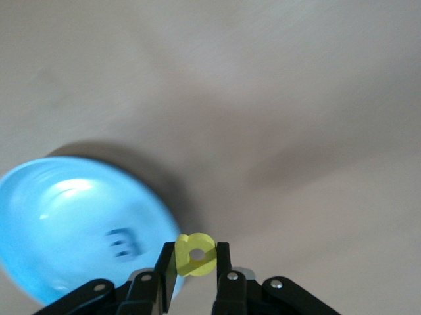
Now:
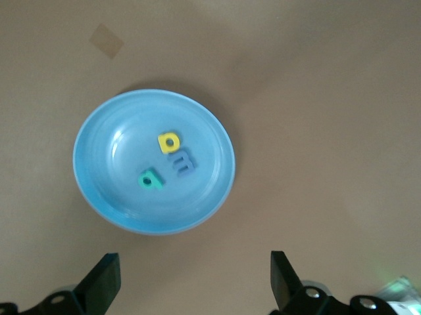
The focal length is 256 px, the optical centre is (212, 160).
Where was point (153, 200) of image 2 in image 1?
[85, 277]
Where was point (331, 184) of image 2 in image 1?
out of view
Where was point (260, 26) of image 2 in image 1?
[252, 106]
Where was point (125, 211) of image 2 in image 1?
[49, 282]
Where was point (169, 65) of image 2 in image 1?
[122, 131]
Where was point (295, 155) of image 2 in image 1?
[277, 275]
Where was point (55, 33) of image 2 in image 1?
out of view
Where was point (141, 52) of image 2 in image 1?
[89, 108]
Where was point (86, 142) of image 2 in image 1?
[8, 198]
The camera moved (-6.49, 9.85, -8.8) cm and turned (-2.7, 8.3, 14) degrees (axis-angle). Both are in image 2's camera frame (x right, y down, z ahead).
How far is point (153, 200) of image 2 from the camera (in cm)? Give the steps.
Match in image 1: (85, 277)
Lens distortion: small
With the camera's turn undone = (85, 277) rotated by (2.7, -8.3, -14) degrees = (73, 304)
Parallax in y = 304 − 200 = 104 px
Pixels from centre = 304 − 160 = 144 px
Depth = (focal length × move down − pixels from centre × move ahead) / parallax = (256 × 9.85 − 144 × (-8.8)) / 104 = (2521.6 − (-1267.2)) / 104 = 3788.8 / 104 = 36.4 cm
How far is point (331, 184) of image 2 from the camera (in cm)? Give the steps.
Match in image 1: out of view, so can't triangulate
Estimated depth ≈ 39.0 cm
